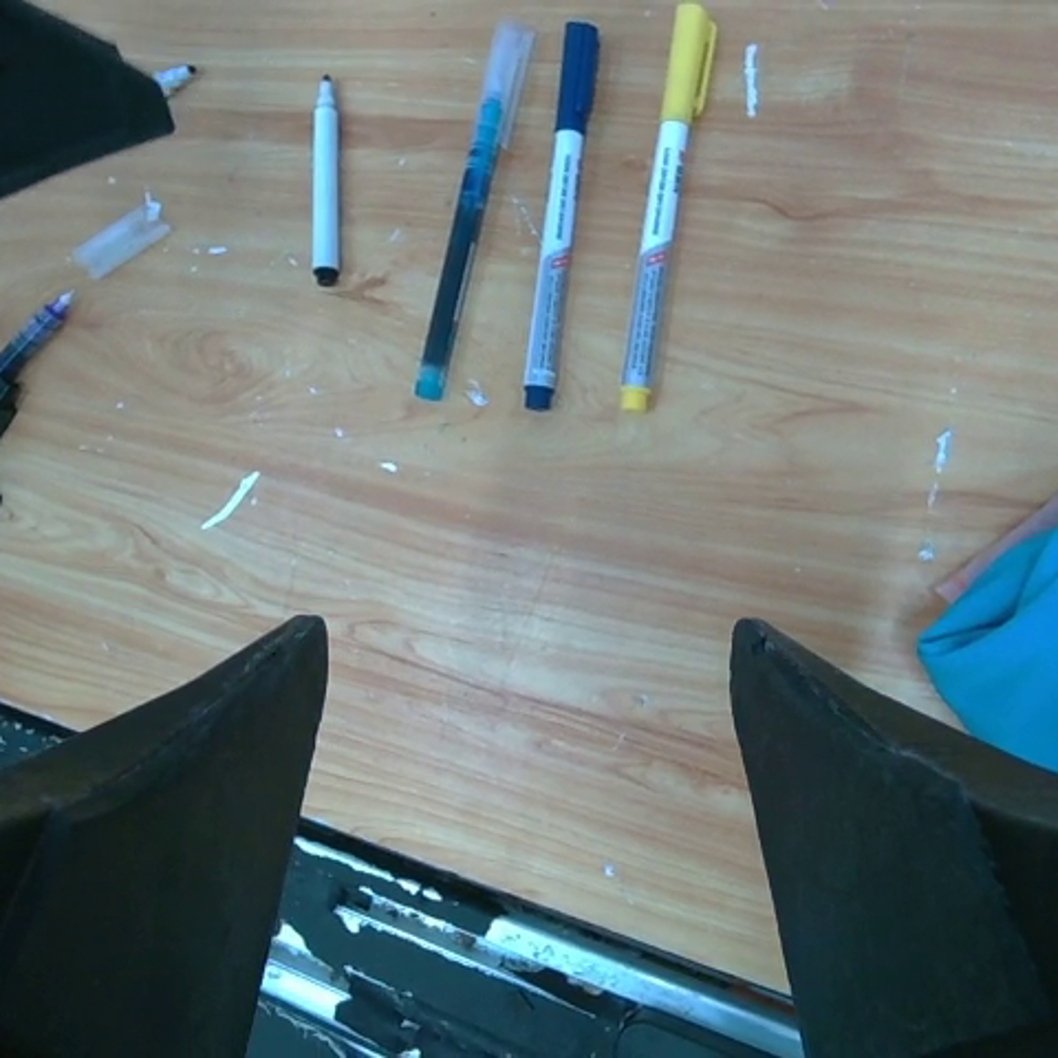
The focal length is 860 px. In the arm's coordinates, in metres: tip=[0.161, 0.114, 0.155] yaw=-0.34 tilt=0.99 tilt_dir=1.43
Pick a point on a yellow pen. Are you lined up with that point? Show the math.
Yellow pen: at (695, 65)
Going straight down, the gripper lands at: (642, 620)
Offset right in the picture ≈ 0.022 m
Offset up in the picture ≈ 0.188 m
Picture right, in the arm's axes = (cos(yaw), sin(yaw)) = (cos(-0.34), sin(-0.34)) = (0.943, -0.333)
Picture up, in the arm's axes = (-sin(yaw), cos(yaw)) = (0.333, 0.943)
Move = offset right * picture right + offset up * picture up = 0.022 * (0.943, -0.333) + 0.188 * (0.333, 0.943) = (0.083, 0.170) m
Target = tip + move = (0.161, 0.114) + (0.083, 0.170) = (0.244, 0.284) m
Distance to move = sqrt(0.083^2 + 0.170^2) = 0.189 m
Lined up (within 0.02 m)? 0.189 >= 0.02, so no
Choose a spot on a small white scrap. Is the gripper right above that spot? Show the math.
Small white scrap: at (139, 225)
Going straight down, the gripper lands at: (642, 620)
Offset right in the picture ≈ -0.213 m
Offset up in the picture ≈ 0.167 m
Picture right, in the arm's axes = (cos(yaw), sin(yaw)) = (cos(-0.34), sin(-0.34)) = (0.943, -0.333)
Picture up, in the arm's axes = (-sin(yaw), cos(yaw)) = (0.333, 0.943)
Move = offset right * picture right + offset up * picture up = -0.213 * (0.943, -0.333) + 0.167 * (0.333, 0.943) = (-0.145, 0.228) m
Target = tip + move = (0.161, 0.114) + (-0.145, 0.228) = (0.016, 0.342) m
Distance to move = sqrt((-0.145)^2 + 0.228^2) = 0.270 m
Lined up (within 0.02 m)? 0.270 >= 0.02, so no
